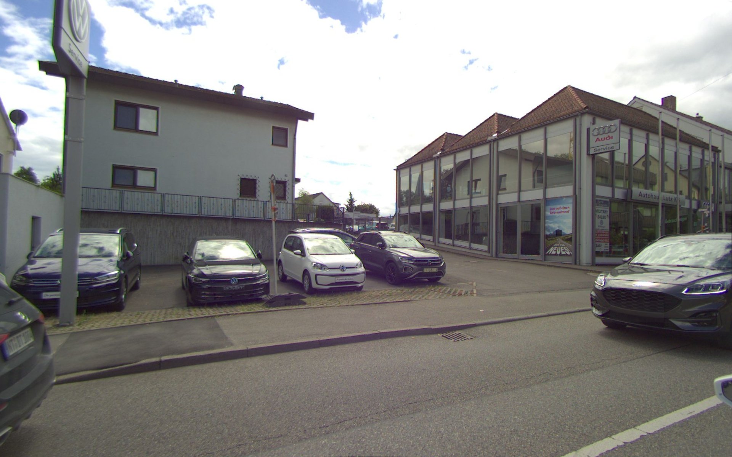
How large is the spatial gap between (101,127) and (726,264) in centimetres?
2139

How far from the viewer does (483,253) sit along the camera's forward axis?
19859mm

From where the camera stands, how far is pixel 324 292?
28.3 ft

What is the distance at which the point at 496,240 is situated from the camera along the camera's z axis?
2065 cm

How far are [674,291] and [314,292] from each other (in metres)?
6.52

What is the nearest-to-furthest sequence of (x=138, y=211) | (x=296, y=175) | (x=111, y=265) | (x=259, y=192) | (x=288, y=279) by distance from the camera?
(x=111, y=265) < (x=288, y=279) < (x=138, y=211) < (x=259, y=192) < (x=296, y=175)

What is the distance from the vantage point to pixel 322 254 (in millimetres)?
9736

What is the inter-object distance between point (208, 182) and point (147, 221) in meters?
3.80

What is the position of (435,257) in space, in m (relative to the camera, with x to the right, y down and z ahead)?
(2.07, 0.78, 11.67)

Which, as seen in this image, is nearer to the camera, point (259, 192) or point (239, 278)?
point (239, 278)

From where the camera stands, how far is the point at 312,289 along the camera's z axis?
9.31 metres

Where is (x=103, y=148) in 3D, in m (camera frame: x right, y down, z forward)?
(-11.95, -3.58, 16.90)

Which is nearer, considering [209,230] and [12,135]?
[209,230]

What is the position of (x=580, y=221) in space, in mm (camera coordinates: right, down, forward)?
(9199, -432, 16342)

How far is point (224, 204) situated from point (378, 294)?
1358cm

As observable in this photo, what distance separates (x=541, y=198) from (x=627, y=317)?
40.8ft

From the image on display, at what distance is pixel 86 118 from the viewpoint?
54.6 ft

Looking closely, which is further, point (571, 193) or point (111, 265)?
point (571, 193)

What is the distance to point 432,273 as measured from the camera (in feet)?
40.0

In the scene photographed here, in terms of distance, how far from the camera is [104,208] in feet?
50.0

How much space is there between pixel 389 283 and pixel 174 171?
13.4 metres

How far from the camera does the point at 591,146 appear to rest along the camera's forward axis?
52.7 ft

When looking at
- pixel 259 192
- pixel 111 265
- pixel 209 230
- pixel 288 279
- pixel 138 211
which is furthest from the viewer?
pixel 259 192
